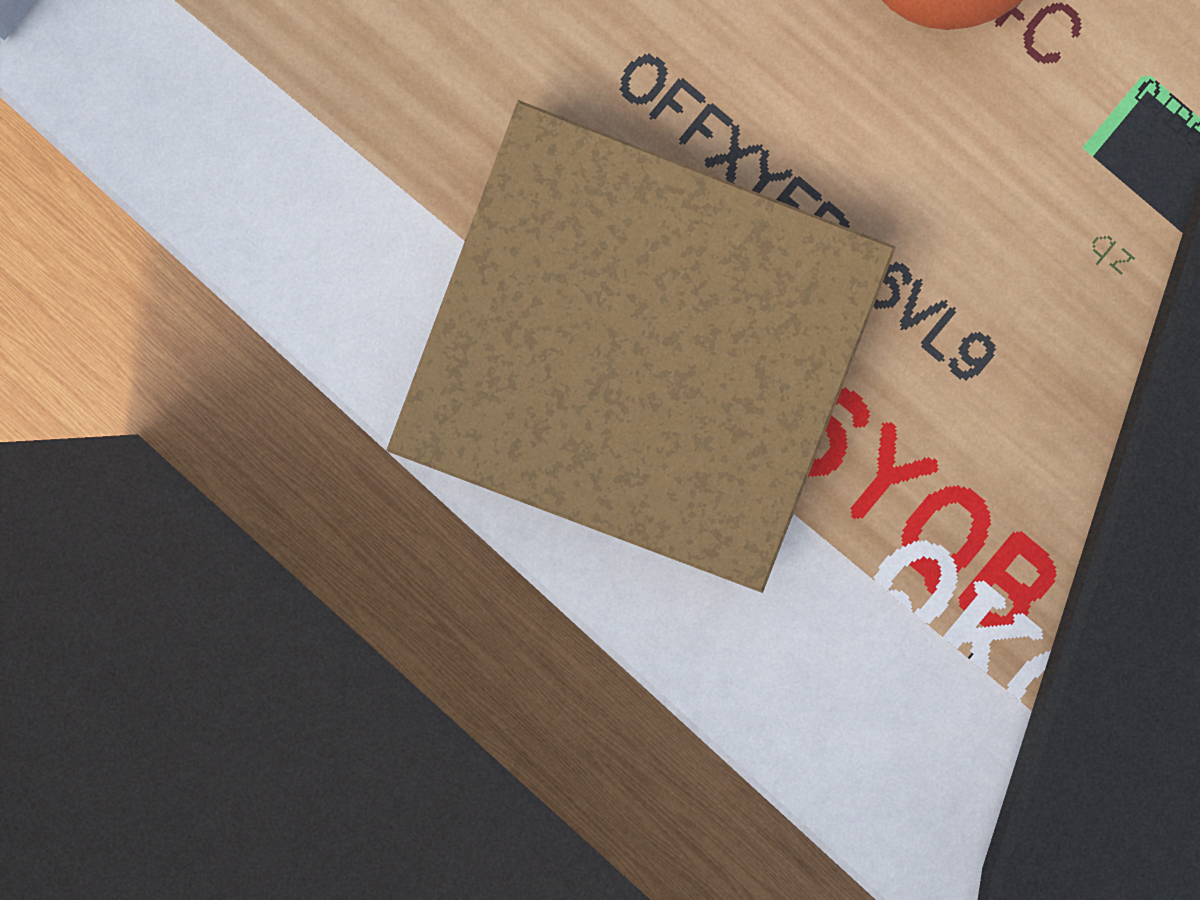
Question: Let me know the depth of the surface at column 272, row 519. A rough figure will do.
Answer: 1121 millimetres.

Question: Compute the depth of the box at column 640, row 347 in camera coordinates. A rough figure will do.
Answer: 258 millimetres.

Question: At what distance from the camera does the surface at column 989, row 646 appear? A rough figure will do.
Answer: 287 millimetres.

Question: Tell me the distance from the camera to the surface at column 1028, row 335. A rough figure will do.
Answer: 285 millimetres.

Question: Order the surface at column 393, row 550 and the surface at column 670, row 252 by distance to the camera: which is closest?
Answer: The surface at column 670, row 252.

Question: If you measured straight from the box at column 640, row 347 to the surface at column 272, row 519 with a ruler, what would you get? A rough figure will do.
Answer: 921 millimetres.

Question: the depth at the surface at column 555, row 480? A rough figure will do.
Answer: 259 millimetres.

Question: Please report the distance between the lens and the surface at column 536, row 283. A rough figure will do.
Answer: 257 millimetres.

